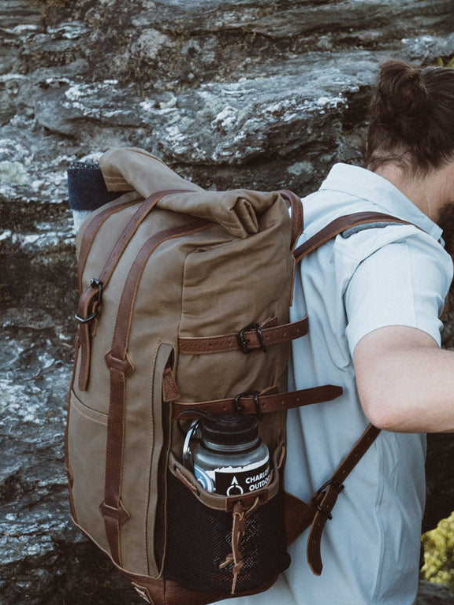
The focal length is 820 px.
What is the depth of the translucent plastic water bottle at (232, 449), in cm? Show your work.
Opposite edges: (182, 454), (269, 454)
Real size ~ 23.9 cm
Size in pixels = 269 - 182 = 87 px
Distance from the camera = focal length * real size / size in pixels = 820 * 23.9 / 87 = 225.3 cm
